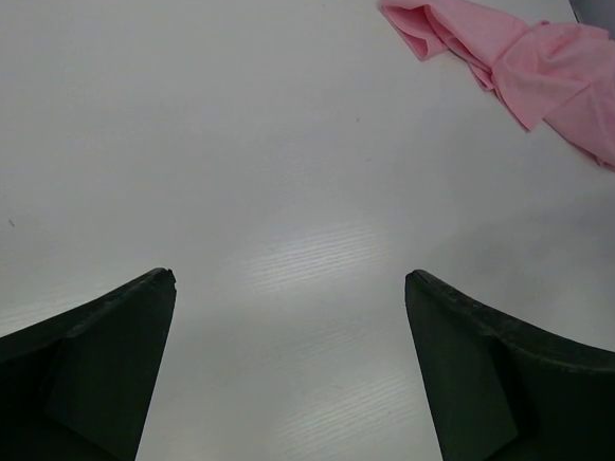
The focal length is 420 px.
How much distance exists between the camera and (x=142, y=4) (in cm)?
43.6

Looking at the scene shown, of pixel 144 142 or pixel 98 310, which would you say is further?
pixel 144 142

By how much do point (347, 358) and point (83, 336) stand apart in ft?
1.18

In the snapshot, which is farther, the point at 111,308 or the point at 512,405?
the point at 111,308

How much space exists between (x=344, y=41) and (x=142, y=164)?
28.8 centimetres

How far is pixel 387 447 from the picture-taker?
0.41 metres

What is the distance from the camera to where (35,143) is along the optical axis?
1.228 ft

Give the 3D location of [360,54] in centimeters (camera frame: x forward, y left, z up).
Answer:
(51.2, -6.6, 21.9)

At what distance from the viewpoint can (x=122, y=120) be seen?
404mm

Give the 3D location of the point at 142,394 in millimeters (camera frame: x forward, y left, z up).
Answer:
(121, 49, -48)

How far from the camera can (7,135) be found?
0.37m

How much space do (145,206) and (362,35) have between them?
34.2cm

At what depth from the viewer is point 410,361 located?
441mm

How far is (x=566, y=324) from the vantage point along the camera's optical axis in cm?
52.0

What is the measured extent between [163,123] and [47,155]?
0.11 metres

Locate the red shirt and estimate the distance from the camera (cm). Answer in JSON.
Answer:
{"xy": [558, 71], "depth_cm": 56.4}

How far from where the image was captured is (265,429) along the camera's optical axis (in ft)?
1.25

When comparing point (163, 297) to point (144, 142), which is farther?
point (144, 142)
